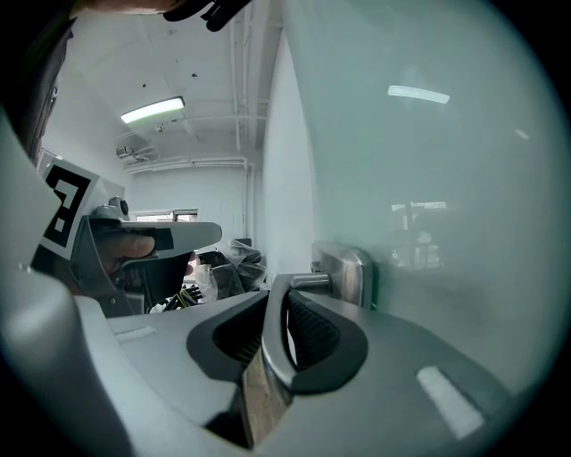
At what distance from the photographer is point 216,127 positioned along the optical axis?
2.61m

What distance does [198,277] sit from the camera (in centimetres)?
122.6

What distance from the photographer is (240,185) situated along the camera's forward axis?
10.446 ft

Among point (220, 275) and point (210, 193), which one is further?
point (210, 193)

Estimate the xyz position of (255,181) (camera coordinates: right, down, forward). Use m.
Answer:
(-0.665, -1.117, 3.238)

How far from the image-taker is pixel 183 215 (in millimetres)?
2964

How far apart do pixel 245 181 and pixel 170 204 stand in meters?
2.04

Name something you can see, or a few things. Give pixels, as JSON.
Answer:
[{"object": "lock plate", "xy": [346, 272]}, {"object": "lever", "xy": [276, 334]}]

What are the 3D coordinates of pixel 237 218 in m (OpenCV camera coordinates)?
(-1.064, -0.196, 3.134)

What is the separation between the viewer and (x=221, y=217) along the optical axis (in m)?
3.07

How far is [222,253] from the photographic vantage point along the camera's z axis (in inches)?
43.59

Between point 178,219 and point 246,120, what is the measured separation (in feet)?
9.38

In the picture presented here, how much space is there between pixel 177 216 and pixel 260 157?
2.62 metres

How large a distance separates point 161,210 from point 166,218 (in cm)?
25.3

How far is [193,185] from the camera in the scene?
2.95 m

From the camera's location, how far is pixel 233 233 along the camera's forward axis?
3088 mm

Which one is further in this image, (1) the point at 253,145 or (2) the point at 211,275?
(1) the point at 253,145
